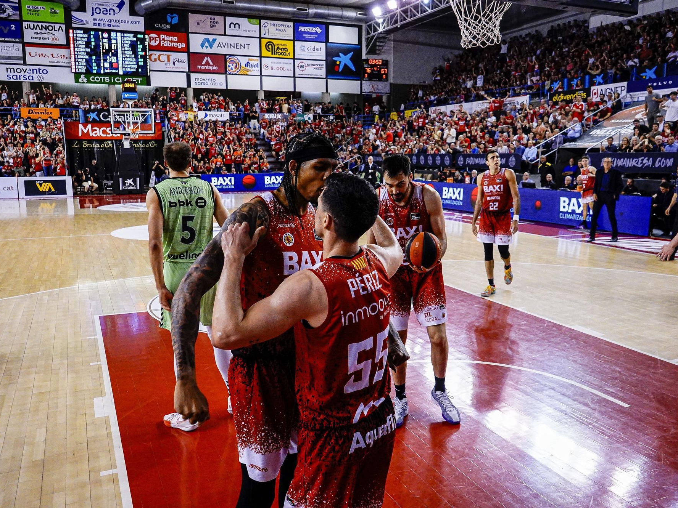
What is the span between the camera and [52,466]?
3.60 m

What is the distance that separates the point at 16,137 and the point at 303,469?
88.7ft

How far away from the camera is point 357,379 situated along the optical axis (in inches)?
82.8

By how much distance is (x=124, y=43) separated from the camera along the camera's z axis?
2789 centimetres

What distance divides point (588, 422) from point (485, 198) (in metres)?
4.26

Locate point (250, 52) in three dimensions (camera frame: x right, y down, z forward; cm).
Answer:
(-510, -1162, 3161)

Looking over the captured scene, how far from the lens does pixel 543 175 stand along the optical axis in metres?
17.5

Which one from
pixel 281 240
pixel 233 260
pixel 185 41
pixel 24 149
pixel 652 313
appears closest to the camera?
pixel 233 260

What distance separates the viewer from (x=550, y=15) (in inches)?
1185

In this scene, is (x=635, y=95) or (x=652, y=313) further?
(x=635, y=95)

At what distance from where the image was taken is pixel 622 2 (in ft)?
45.5

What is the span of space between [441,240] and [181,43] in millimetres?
29457

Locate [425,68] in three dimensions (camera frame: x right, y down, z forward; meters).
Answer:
(5.79, -12.41, 36.72)

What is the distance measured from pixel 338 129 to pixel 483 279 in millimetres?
24625

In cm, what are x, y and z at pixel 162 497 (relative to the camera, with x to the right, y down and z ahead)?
(-105, 145, 326)

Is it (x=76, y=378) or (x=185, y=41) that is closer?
(x=76, y=378)

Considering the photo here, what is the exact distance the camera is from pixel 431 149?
23.4 meters

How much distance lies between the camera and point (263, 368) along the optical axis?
2.38 meters

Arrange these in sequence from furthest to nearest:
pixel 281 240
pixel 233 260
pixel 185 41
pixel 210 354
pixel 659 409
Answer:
pixel 185 41 > pixel 210 354 > pixel 659 409 > pixel 281 240 > pixel 233 260

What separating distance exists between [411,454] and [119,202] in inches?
797

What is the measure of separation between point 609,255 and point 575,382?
653cm

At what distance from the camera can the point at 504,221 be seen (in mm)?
8021

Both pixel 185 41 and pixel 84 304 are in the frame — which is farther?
pixel 185 41
